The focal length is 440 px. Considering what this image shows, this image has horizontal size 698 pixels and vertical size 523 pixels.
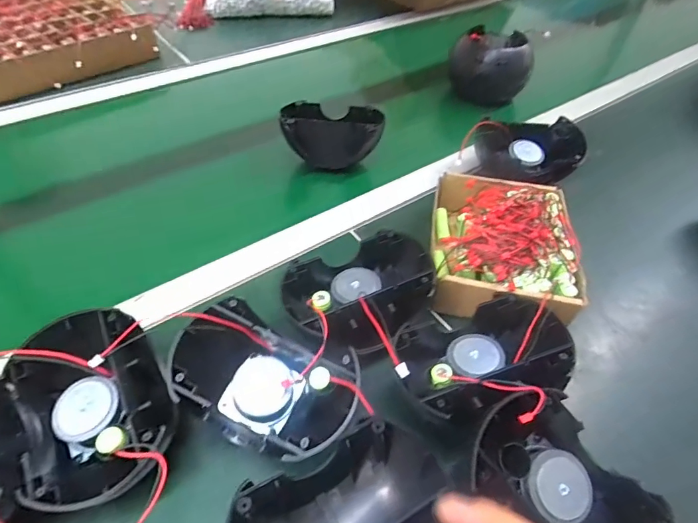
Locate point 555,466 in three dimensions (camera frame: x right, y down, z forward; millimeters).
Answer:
(135, 134, 285)

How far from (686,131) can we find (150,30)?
0.954m

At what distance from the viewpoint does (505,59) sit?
2.215 ft

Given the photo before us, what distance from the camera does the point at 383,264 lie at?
424 millimetres

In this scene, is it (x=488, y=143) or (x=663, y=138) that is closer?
(x=488, y=143)

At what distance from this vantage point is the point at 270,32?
36.89 inches

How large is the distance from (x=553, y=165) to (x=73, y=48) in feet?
2.387

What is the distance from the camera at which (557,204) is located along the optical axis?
0.477 m

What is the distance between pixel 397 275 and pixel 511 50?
467 mm

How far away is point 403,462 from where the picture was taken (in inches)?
11.71

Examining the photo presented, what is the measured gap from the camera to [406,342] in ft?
1.136

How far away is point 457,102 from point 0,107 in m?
0.724

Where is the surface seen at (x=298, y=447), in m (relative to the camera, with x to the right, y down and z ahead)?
(-0.033, 0.122, 0.286)

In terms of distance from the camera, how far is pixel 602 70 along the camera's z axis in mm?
1751

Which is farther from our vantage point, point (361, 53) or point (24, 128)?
point (361, 53)

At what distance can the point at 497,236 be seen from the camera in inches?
16.91

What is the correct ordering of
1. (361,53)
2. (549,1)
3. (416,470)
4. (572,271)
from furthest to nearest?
(549,1) → (361,53) → (572,271) → (416,470)

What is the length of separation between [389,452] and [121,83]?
71.9 cm

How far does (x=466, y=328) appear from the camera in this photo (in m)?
0.410

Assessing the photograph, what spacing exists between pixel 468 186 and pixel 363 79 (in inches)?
26.49

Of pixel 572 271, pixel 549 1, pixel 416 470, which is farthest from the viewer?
pixel 549 1

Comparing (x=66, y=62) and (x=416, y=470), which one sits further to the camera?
(x=66, y=62)

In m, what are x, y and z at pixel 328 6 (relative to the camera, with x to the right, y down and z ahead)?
(-0.044, -0.553, 0.947)
